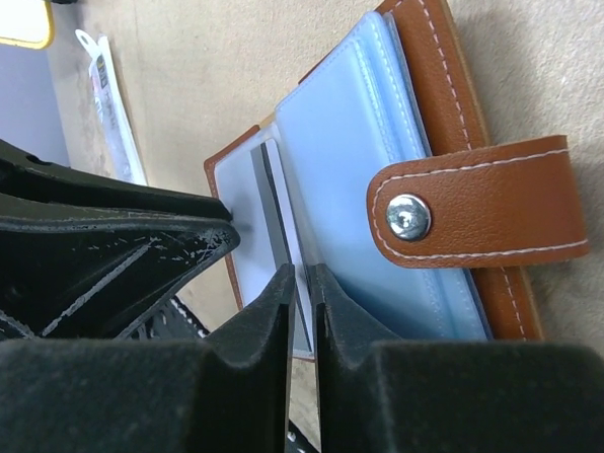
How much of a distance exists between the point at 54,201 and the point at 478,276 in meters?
0.156

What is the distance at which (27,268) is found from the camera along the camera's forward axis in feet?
0.455

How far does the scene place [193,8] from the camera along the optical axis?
0.637 feet

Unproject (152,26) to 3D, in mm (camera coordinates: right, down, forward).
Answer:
(-90, -120, 239)

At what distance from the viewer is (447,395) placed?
0.031m

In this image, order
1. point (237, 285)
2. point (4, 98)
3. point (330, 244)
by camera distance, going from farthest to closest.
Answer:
point (4, 98) > point (237, 285) > point (330, 244)

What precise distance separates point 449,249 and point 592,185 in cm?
3.4

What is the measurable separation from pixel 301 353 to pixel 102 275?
8.2 cm

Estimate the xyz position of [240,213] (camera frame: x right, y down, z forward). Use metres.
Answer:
(-0.028, -0.006, 0.184)

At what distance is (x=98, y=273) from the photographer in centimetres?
15.0

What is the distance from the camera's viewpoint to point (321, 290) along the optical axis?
0.115m

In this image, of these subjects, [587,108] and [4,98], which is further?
[4,98]

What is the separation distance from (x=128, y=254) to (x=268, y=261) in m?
0.056

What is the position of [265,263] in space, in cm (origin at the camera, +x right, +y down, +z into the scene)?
(-1.6, 1.6, 17.4)

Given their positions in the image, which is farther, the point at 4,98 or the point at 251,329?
the point at 4,98

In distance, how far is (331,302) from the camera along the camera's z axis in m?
0.102

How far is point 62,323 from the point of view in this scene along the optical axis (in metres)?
0.149

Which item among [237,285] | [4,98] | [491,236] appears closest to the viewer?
[491,236]

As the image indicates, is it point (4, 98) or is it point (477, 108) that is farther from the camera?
point (4, 98)

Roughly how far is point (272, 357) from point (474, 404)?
0.045 m

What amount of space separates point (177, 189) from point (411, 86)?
0.208 metres

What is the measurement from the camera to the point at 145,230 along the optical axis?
0.152 metres

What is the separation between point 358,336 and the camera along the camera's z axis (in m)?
0.080
